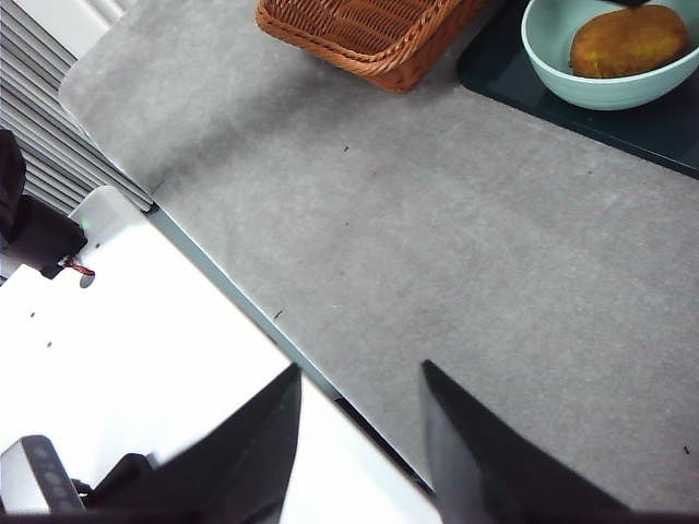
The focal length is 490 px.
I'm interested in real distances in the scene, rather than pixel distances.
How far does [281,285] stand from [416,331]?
0.399ft

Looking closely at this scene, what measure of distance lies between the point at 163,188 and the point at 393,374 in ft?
1.051

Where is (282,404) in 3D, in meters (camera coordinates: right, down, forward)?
(-0.015, 0.029, 0.099)

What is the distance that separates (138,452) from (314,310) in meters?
0.172

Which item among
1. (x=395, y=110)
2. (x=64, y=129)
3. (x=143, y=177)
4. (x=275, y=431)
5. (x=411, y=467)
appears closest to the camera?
(x=275, y=431)

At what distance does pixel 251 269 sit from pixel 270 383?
314 mm

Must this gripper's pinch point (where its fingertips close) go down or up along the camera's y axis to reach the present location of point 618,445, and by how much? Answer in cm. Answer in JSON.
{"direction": "down", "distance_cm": 7.0}

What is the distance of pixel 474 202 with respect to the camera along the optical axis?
1.183 ft

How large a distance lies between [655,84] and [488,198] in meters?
0.120

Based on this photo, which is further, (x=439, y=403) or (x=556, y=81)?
(x=556, y=81)

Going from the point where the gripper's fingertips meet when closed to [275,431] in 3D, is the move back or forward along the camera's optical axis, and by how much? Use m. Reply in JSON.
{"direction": "back", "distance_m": 0.028}

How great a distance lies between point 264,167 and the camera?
0.461 metres

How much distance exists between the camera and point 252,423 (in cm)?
9.1

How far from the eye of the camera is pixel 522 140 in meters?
0.368

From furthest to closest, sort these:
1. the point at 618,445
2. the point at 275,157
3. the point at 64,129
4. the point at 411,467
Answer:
the point at 64,129 > the point at 275,157 > the point at 411,467 > the point at 618,445

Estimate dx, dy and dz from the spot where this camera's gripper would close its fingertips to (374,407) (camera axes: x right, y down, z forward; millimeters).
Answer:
(9, 67, 202)

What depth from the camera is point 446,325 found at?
1.080 ft

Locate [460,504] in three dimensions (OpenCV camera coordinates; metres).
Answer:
(0.018, 0.044, 0.090)

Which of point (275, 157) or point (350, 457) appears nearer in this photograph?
point (350, 457)

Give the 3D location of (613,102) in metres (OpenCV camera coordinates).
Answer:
(0.161, -0.100, 0.312)

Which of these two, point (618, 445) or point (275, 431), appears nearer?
point (275, 431)

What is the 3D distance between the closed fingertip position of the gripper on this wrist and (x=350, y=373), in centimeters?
22.3

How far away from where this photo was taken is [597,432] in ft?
0.891

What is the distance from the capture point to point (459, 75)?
1.356 feet

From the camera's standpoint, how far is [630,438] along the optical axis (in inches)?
10.43

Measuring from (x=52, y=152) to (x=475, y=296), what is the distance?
1492 millimetres

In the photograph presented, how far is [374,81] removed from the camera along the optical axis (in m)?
0.430
